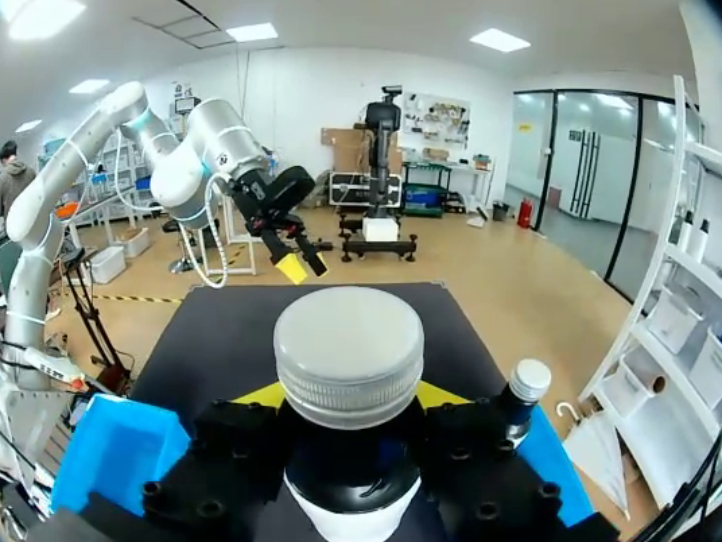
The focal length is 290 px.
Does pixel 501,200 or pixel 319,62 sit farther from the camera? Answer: Pixel 501,200.
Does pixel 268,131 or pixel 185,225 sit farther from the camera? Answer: Pixel 268,131.
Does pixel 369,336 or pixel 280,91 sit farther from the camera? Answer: Pixel 280,91.
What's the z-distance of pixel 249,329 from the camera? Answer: About 1.8ft.
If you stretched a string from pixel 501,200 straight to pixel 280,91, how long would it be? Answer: About 13.5ft.
